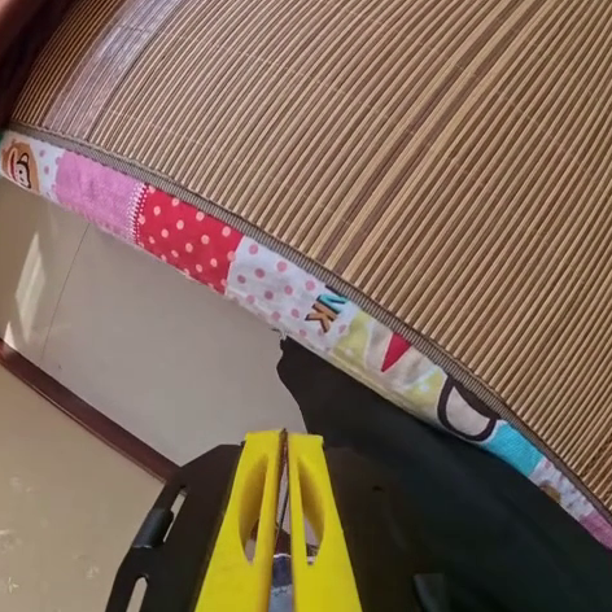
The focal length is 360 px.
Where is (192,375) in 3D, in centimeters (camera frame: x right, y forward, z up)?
(-32.5, 100.6, -18.6)

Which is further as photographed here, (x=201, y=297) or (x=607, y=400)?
(x=201, y=297)

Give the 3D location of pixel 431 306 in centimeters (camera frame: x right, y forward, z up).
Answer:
(10.3, 29.9, 0.4)

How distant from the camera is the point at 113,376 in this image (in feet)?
3.392

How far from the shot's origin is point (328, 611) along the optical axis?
0.053m

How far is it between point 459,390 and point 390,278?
0.112 metres

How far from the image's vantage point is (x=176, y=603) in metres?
0.051

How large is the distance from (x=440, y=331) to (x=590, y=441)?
0.201 metres

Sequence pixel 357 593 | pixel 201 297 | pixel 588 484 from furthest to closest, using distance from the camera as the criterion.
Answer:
pixel 201 297 → pixel 588 484 → pixel 357 593

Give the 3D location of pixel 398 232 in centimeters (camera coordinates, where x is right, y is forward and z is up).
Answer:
(7.5, 30.6, 6.3)

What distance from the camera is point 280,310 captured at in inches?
12.59

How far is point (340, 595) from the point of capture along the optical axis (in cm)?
5.6

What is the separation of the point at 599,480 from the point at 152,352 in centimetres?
105.6

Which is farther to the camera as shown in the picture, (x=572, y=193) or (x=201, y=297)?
(x=201, y=297)

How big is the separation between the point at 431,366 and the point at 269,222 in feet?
0.595

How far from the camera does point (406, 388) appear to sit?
303 millimetres

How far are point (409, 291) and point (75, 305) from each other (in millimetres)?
1069

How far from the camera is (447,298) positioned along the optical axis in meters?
0.299

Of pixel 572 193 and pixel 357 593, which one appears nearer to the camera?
pixel 357 593

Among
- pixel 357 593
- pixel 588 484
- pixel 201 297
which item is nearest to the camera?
pixel 357 593

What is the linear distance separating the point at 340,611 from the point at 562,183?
373 mm

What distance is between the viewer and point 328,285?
307mm

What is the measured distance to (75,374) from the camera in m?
1.044
